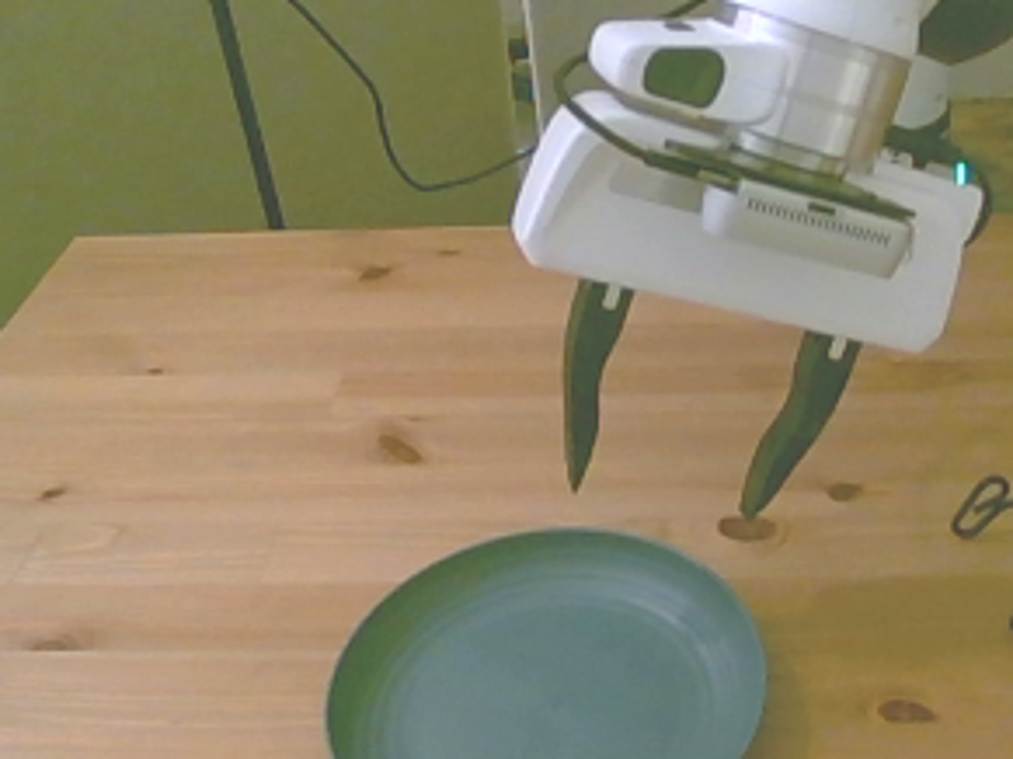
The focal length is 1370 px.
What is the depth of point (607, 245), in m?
0.57
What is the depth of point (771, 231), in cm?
58.5
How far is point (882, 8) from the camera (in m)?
0.54
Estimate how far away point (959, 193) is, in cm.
61.7
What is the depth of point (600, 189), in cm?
56.0
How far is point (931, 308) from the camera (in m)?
0.62
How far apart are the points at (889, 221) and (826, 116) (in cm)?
7.3
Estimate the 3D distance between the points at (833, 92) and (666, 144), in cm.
7.1
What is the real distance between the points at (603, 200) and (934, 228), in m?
0.15
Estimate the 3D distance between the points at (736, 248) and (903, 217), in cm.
7.7
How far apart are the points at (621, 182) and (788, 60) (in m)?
0.08
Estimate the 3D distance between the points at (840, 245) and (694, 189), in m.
0.07
